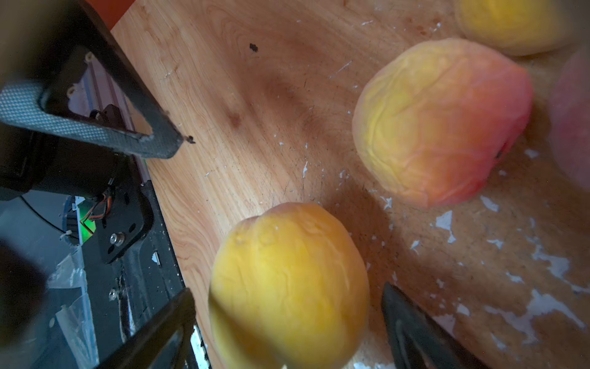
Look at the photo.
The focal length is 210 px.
Input: fingertips—the yellow-orange peach @ column 287, row 280 distance? Answer in inches.
Output: 0.9
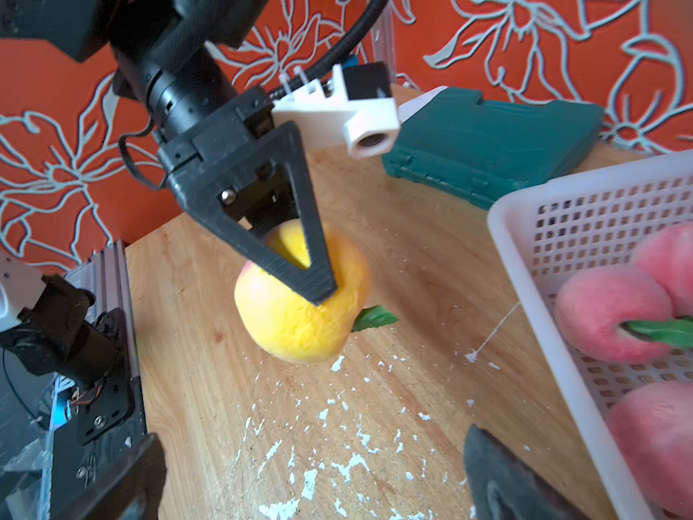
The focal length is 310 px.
Input: fingertips—the yellow-orange peach @ column 299, row 312 distance? Answer in inches.
Output: 2.8
